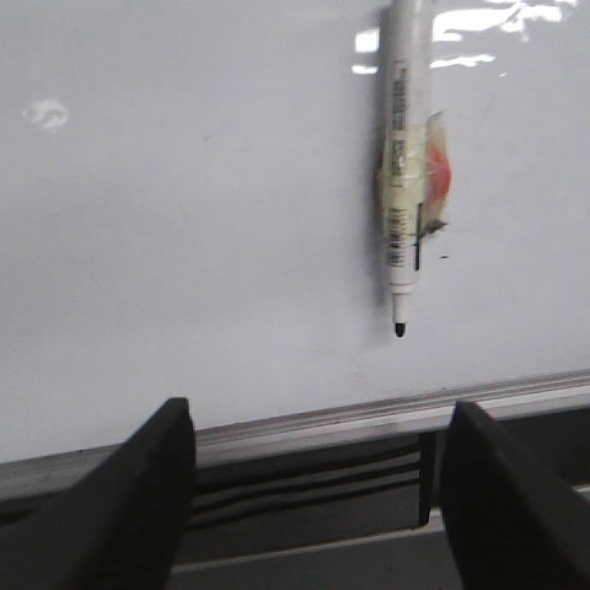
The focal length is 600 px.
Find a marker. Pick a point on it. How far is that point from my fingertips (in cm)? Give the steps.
Where the fingertips would meet: pixel (318, 442), depth: about 11.6 cm
Marker: pixel (406, 175), depth: about 22.5 cm
Forward = object depth - fingertip depth = 22.5 - 11.6 = 10.9 cm
Right of the fingertips: about 3.2 cm
Down from the fingertips: about -6.8 cm
Distance = sqrt(forward^2 + right^2 + down^2) = sqrt(10.9^2 + 3.2^2 + (-6.8)^2) = 13.2 cm
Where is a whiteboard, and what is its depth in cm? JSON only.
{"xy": [154, 232], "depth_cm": 25.4}
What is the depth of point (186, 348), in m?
0.274
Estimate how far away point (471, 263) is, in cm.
26.5
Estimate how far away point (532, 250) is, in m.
0.264
